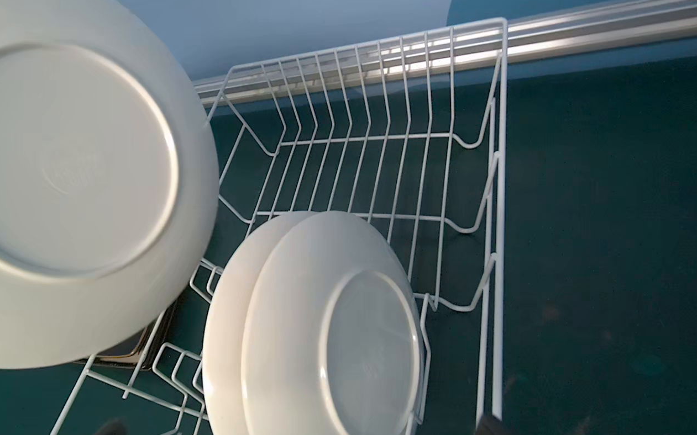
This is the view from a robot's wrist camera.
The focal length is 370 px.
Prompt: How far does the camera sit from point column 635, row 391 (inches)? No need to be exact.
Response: It's roughly 12in from the lens.

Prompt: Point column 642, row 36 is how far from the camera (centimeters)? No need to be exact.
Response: 40cm or so.

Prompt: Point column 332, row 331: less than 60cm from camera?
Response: Yes

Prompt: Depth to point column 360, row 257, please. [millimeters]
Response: It's 274mm away.

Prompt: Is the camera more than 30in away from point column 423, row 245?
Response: No

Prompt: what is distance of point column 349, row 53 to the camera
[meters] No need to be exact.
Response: 0.47m from the camera.

